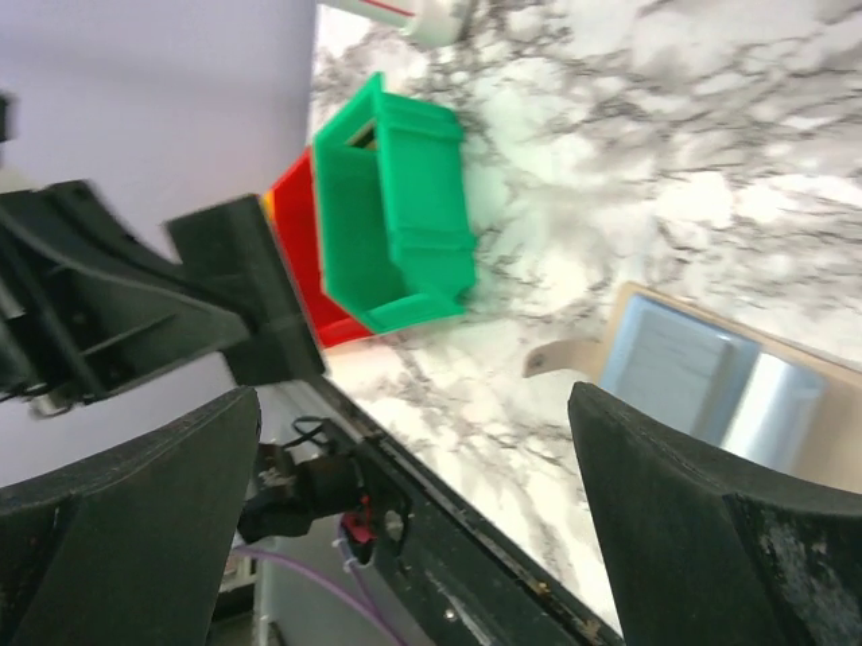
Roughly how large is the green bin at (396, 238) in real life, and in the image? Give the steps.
Actual span ≈ 18.0 cm
Edge pixels: (384, 92), (404, 326)
Span in pixels = √((404 − 384)² + (326 − 92)²) = 235 px
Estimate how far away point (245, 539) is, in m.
0.50
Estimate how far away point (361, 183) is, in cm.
48.5
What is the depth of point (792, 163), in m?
0.24
